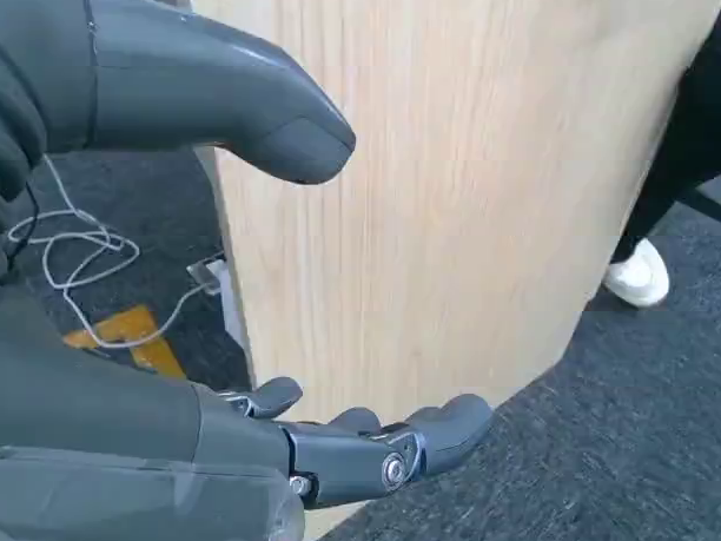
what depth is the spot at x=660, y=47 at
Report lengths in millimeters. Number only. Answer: 549
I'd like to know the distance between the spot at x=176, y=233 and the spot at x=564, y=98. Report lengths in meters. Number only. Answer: 1.033
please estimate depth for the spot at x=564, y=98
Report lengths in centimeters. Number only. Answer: 49.2
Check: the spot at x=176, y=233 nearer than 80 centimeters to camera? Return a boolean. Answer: false
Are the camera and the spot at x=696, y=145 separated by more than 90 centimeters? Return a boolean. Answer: false
